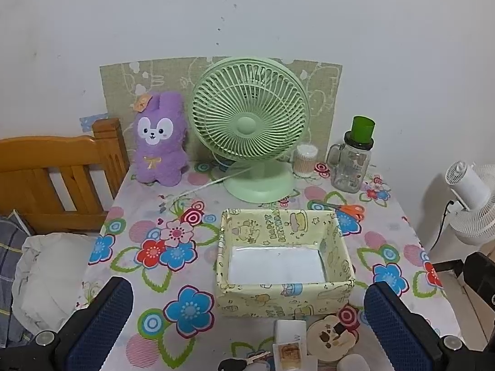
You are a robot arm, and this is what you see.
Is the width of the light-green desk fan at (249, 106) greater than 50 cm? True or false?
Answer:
False
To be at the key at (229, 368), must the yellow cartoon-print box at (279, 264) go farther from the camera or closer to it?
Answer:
Closer
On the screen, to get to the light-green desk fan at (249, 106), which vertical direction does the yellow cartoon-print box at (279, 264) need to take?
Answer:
Up
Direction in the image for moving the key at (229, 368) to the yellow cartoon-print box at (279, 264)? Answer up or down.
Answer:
Up
